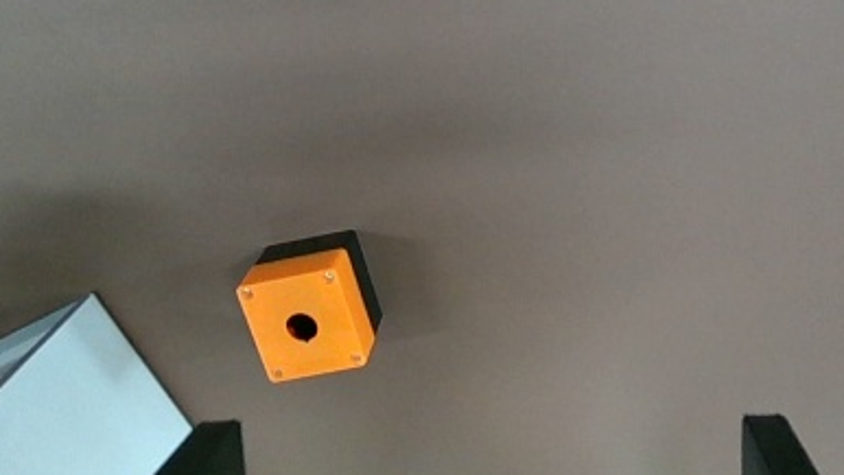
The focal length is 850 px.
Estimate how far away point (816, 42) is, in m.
0.578
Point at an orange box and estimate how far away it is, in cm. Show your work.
Position in the image: (309, 303)
Edges: (297, 242), (323, 373)
Size in the image = √((323 − 297)² + (373 − 242)²) = 134 px
Physical size ≈ 9.5 cm
Depth = focal length × physical size / size in the image = 850 × 9.5 / 134 = 60.3 cm
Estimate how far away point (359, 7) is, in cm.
57.4
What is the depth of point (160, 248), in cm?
63.2
